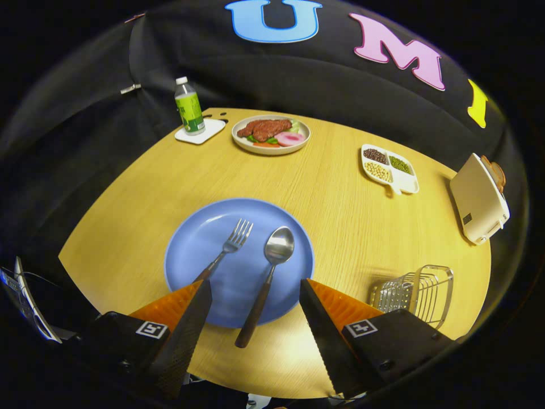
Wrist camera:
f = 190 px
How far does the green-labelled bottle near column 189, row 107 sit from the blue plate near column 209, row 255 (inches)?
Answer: Roughly 17.1 inches
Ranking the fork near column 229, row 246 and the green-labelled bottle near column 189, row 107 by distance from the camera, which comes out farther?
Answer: The green-labelled bottle
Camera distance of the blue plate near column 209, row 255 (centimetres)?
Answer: Roughly 24.2 centimetres
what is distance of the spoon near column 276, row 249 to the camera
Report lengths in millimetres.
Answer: Roughly 251 millimetres
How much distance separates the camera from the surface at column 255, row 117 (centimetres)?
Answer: Roughly 49.6 centimetres
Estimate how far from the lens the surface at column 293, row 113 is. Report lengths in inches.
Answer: Roughly 23.7 inches
